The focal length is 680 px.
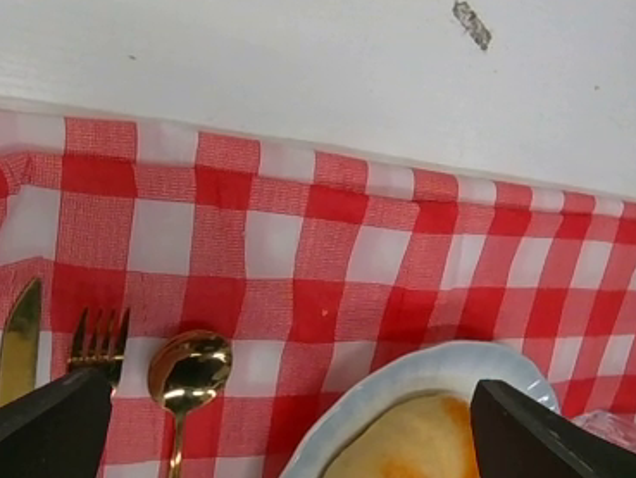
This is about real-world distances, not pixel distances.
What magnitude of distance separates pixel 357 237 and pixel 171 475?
14.8 cm

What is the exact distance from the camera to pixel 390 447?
12.42 inches

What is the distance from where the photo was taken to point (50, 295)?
0.28 meters

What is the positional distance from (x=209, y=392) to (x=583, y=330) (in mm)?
261

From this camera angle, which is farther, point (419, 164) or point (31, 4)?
point (419, 164)

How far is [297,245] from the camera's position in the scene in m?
0.32

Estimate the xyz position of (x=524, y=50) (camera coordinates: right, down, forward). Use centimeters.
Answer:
(11.2, -10.0, 37.7)

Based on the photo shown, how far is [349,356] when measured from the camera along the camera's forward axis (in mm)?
354

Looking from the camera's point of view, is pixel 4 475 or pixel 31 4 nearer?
pixel 4 475

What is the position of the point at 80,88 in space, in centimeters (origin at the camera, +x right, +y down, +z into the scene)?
(-9.4, -5.8, 27.2)

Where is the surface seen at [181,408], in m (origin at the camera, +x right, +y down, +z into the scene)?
(-0.064, 0.079, 0.310)

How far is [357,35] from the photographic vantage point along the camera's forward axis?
0.33m

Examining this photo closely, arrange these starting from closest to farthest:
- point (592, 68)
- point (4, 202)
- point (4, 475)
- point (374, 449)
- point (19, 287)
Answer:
point (4, 475)
point (4, 202)
point (19, 287)
point (374, 449)
point (592, 68)

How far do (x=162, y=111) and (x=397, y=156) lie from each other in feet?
0.40

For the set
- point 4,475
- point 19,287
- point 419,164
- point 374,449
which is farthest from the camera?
point 419,164

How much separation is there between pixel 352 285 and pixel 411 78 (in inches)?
4.19

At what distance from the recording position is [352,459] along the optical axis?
0.32 metres

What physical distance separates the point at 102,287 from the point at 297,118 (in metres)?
0.12

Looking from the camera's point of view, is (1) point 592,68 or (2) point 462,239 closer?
(2) point 462,239

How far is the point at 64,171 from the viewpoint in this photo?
26.2cm

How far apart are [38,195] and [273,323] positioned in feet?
0.40

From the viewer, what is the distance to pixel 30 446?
4.03 inches

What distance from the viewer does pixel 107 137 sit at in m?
0.27
